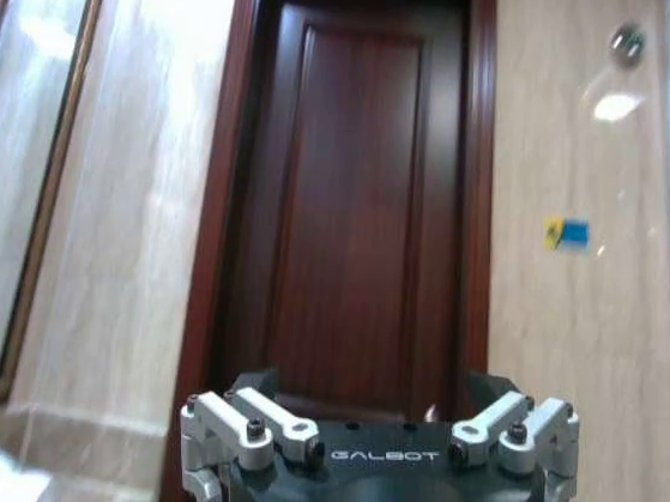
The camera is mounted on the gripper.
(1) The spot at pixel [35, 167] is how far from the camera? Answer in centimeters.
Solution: 119.3 centimeters
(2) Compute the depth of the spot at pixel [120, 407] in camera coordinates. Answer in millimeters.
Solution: 1058 millimeters
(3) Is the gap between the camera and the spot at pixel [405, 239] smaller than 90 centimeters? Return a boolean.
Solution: False
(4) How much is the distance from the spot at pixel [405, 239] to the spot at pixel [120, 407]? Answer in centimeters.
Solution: 85.6 centimeters
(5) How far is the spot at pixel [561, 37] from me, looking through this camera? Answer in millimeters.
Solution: 1155 millimeters
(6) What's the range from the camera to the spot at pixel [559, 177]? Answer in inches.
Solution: 42.2 inches
